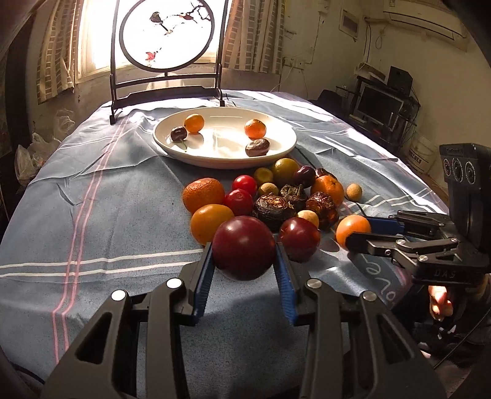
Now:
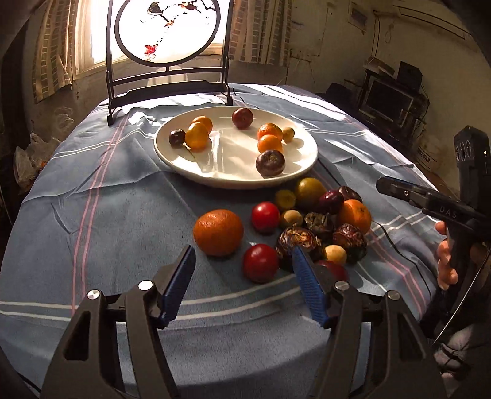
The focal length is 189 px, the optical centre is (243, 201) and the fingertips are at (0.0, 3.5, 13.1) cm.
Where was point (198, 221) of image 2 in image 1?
[187, 186]
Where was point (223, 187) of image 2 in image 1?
[211, 167]
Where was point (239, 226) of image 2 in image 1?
[221, 190]
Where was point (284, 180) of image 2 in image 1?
[262, 159]
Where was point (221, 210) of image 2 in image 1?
[207, 178]
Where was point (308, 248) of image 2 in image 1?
[280, 208]
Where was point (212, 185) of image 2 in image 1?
[201, 165]
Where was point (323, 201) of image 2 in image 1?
[296, 176]
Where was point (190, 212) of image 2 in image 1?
[180, 185]
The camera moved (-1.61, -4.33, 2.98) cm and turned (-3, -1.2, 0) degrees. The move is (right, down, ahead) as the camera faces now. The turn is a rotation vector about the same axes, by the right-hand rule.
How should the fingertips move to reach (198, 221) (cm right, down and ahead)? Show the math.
Match in image 1: (187, 186)
Lens distortion: small
With the camera's turn undone = (187, 186) rotated by (3, 1.2, 0) degrees = (191, 176)
Disparity in y = 176 - 221 = -45 px
Pixels from centre = 176 - 201 = -25 px
Depth = (focal length * move down - pixels from centre * move ahead) / disparity = (189 * (-4.33) - (-25) * 2.98) / (-45) = (-818.37 - (-74.5)) / (-45) = -743.87 / (-45) = 16.5 cm
Right of the camera = (x - centre x) * depth / focal length = (198 - 243) * 16.5 / 189 = -3.9 cm
Down from the camera = (y - centre y) * depth / focal length = (221 - 201) * 16.5 / 189 = 1.7 cm
Offset = (right, down, depth) - fingertips = (-3.9, 1.7, 16.5) - (0.0, 3.5, 13.1) = (-3.9, -1.8, 3.4) cm
Would the fingertips close on that exact spot? no
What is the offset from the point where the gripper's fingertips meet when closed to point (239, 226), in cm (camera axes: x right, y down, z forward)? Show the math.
Match in image 1: (221, 190)
Lens distortion: small
With the camera's turn undone = (221, 190) rotated by (3, 1.2, 0) degrees = (225, 180)
Disparity in y = 180 - 226 = -46 px
Pixels from centre = 180 - 201 = -21 px
Depth = (focal length * move down - pixels from centre * move ahead) / disparity = (189 * (-4.33) - (-21) * 2.98) / (-46) = (-818.37 - (-62.58)) / (-46) = -755.79 / (-46) = 16.4 cm
Right of the camera = (x - centre x) * depth / focal length = (239 - 243) * 16.4 / 189 = -0.3 cm
Down from the camera = (y - centre y) * depth / focal length = (226 - 201) * 16.4 / 189 = 2.2 cm
Offset = (right, down, depth) - fingertips = (-0.3, 2.2, 16.4) - (0.0, 3.5, 13.1) = (-0.3, -1.3, 3.3) cm
Would the fingertips close on that exact spot? no
